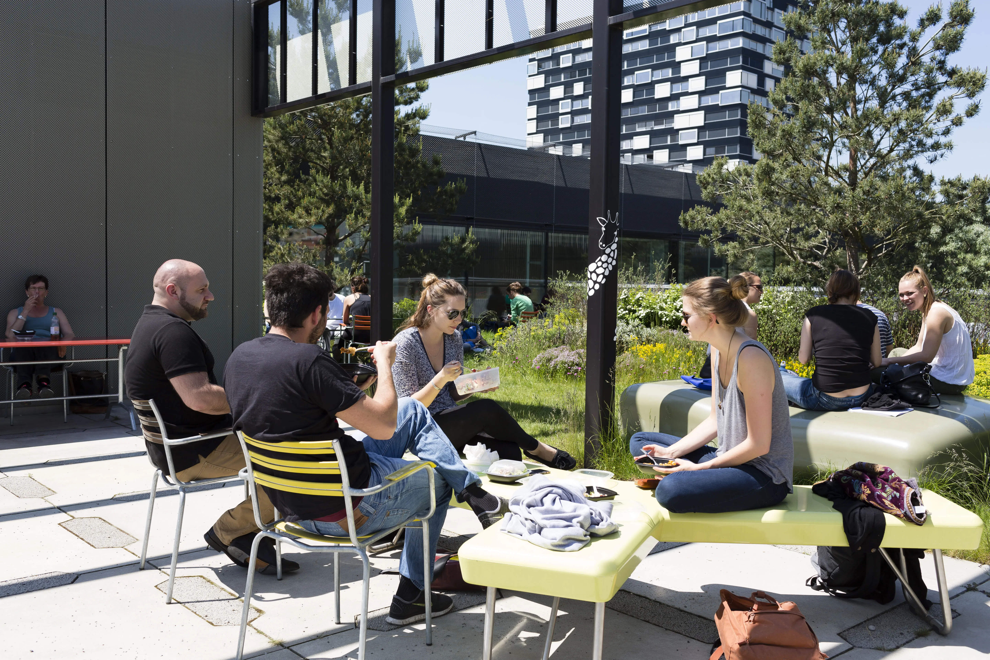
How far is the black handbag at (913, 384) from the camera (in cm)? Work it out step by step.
Opposite edges: (881, 372), (938, 406)
Physical size ≈ 42.0 cm
Apparent size = √((938 − 881)² + (406 − 372)²) = 66 px
Focal length ≈ 770 px
Depth = focal length × physical size ÷ apparent size = 770 × 42.0 ÷ 66 = 490.0 cm
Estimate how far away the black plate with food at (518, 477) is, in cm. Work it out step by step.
Opposite edges: (489, 479), (549, 472)
Physical size ≈ 27.3 cm
Apparent size = √((549 − 489)² + (479 − 472)²) = 60 px
Depth = focal length × physical size ÷ apparent size = 770 × 27.3 ÷ 60 = 350.4 cm
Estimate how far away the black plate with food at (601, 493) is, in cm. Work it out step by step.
Opposite edges: (585, 490), (617, 494)
Physical size ≈ 12.8 cm
Apparent size = √((617 − 585)² + (494 − 490)²) = 32 px
Depth = focal length × physical size ÷ apparent size = 770 × 12.8 ÷ 32 = 308.0 cm
